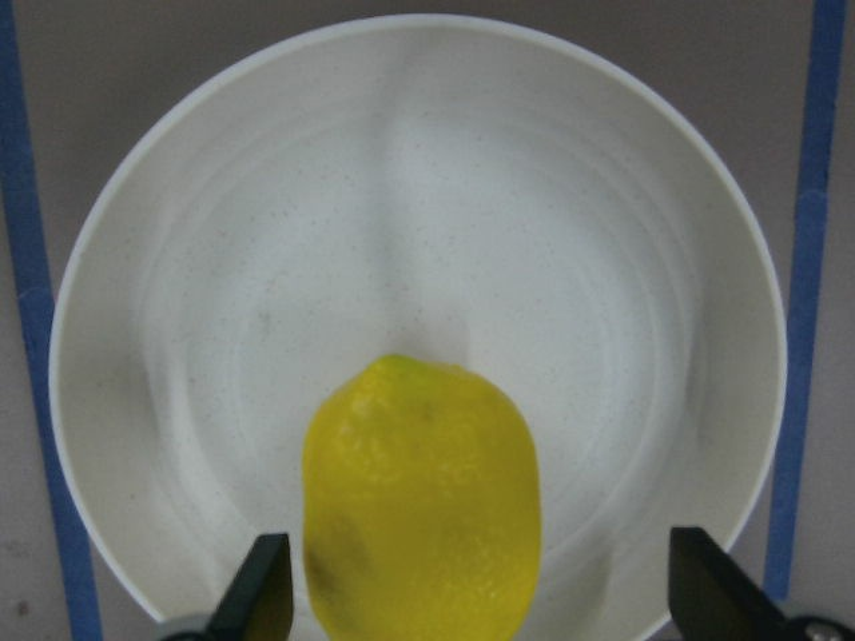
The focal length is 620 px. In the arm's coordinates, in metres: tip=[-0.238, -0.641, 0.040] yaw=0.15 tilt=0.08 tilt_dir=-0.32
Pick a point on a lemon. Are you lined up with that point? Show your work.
Lemon: pixel (422, 514)
Spot straight below the gripper: (475, 544)
Gap right in the image ≈ -0.014 m
Gap up in the image ≈ 0.019 m
Image right, in the arm's axes = (cos(yaw), sin(yaw)) = (cos(0.15), sin(0.15)) = (0.989, 0.149)
Image up, in the arm's axes = (-sin(yaw), cos(yaw)) = (-0.149, 0.989)
Move = gap right × image right + gap up × image up = -0.014 × (0.989, 0.149) + 0.019 × (-0.149, 0.989) = (-0.017, 0.017) m
Target = tip + move = (-0.238, -0.641) + (-0.017, 0.017) = (-0.255, -0.624) m
Length of the move = √((-0.017)² + 0.017²) = 0.024 m
Lined up (within 0.02 m)? 0.024 ≥ 0.02, so no
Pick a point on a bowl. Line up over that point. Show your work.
Bowl: pixel (437, 187)
Spot straight below the gripper: (475, 544)
Gap right in the image ≈ -0.005 m
Gap up in the image ≈ 0.093 m
Image right, in the arm's axes = (cos(yaw), sin(yaw)) = (cos(0.15), sin(0.15)) = (0.989, 0.149)
Image up, in the arm's axes = (-sin(yaw), cos(yaw)) = (-0.149, 0.989)
Move = gap right × image right + gap up × image up = -0.005 × (0.989, 0.149) + 0.093 × (-0.149, 0.989) = (-0.019, 0.091) m
Target = tip + move = (-0.238, -0.641) + (-0.019, 0.091) = (-0.257, -0.550) m
Length of the move = √((-0.019)² + 0.091²) = 0.093 m
Lined up before moving (within 0.02 m)? 0.093 ≥ 0.02, so no
